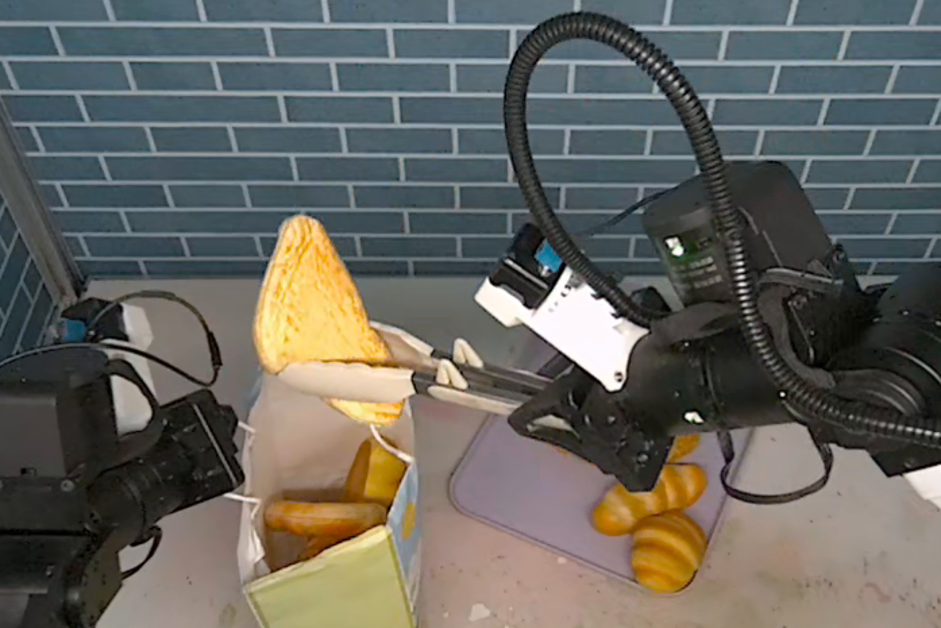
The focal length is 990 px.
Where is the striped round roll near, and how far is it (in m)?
(667, 548), 0.951 m
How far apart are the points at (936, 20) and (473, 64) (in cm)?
47.7
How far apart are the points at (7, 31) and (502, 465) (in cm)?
68.5
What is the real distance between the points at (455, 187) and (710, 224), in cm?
78.3
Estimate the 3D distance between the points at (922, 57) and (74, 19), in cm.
88.0
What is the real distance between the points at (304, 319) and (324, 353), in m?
0.026
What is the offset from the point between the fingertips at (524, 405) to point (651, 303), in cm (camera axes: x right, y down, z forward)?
7.1, -6.0, -5.8
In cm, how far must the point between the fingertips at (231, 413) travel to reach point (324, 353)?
13.4
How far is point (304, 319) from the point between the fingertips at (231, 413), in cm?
14.3
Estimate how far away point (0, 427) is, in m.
0.514
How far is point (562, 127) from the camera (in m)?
1.123
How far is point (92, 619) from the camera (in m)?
0.510
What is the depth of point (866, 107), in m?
1.085
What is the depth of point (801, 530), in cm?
102.2
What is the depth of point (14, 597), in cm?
47.6
